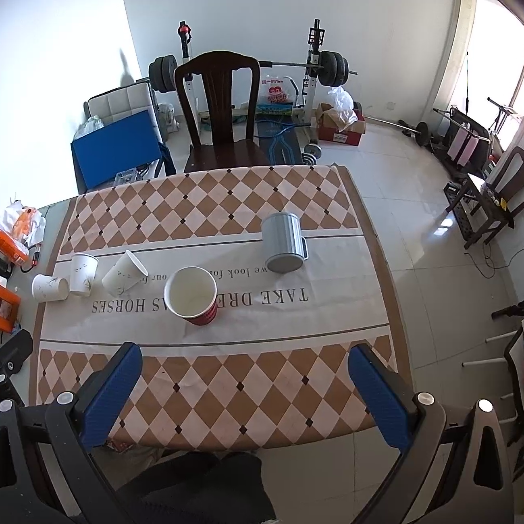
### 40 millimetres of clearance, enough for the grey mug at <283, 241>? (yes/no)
no

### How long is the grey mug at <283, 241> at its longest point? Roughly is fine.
approximately 125 millimetres

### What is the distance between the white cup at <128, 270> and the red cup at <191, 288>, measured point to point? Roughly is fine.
approximately 149 millimetres

